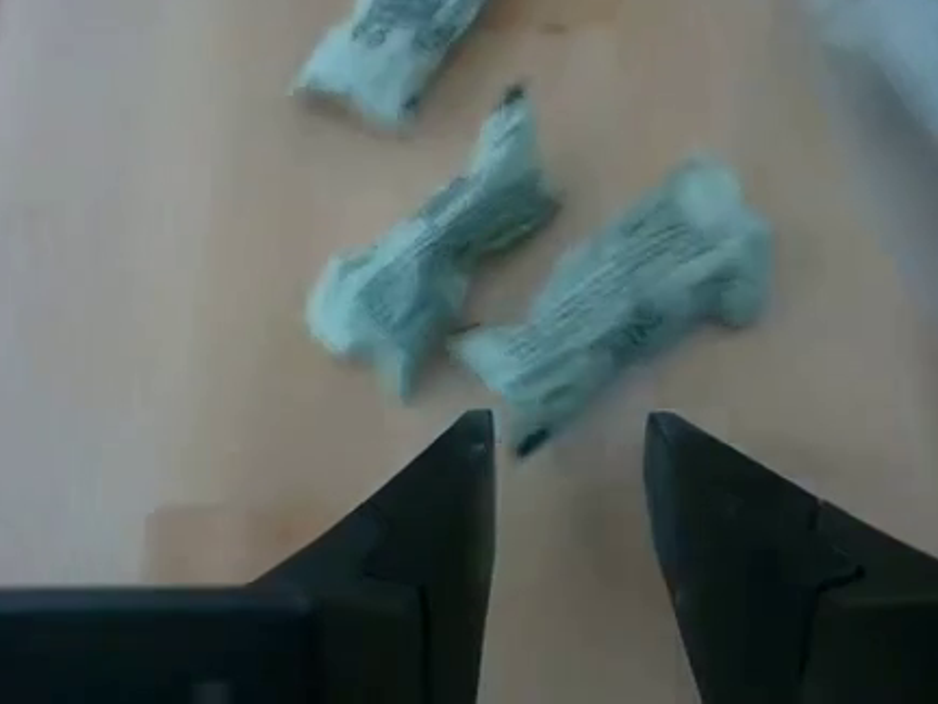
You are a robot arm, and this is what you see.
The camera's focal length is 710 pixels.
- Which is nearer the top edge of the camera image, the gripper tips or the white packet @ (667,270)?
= the white packet @ (667,270)
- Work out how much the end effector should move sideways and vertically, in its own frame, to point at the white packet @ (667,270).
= right by 1.7 centimetres; up by 2.3 centimetres
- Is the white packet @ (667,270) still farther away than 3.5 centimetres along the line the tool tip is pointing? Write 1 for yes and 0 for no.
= 0
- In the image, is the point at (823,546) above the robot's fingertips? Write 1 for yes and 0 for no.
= 0
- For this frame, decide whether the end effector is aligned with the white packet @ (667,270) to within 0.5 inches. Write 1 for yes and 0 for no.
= 0
